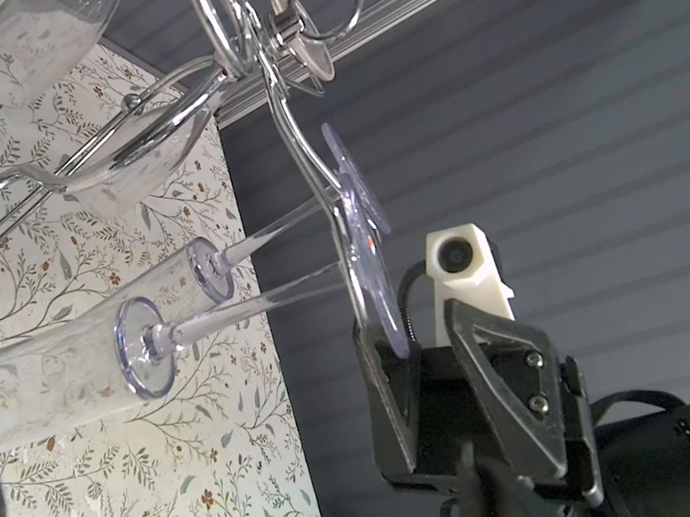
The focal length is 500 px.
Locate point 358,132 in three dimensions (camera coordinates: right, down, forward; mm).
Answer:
(17, -209, 893)

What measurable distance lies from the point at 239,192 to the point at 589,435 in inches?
30.60

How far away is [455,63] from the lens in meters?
0.85

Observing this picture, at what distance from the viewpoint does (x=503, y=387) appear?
24.3 centimetres

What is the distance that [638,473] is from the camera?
1.028 ft

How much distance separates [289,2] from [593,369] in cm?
68.5

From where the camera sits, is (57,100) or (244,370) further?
(244,370)

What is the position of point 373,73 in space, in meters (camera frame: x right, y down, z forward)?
(0.044, -0.306, 0.893)

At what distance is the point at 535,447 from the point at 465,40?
73.6 centimetres

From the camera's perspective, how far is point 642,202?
0.76 m

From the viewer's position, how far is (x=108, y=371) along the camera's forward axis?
0.21m

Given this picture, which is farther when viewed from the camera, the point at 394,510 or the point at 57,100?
the point at 394,510

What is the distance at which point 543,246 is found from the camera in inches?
31.26

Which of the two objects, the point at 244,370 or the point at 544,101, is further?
the point at 544,101

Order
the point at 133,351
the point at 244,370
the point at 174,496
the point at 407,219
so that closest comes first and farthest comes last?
the point at 133,351
the point at 174,496
the point at 244,370
the point at 407,219

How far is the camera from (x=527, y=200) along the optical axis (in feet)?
2.64

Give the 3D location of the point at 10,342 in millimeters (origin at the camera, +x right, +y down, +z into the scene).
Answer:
(-286, 69, 389)

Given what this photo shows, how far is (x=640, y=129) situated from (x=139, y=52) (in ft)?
2.41

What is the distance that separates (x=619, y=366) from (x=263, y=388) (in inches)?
18.38

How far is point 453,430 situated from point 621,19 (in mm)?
718

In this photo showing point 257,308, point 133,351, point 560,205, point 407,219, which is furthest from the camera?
point 407,219

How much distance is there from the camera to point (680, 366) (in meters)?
0.74

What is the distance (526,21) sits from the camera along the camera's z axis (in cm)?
81.9
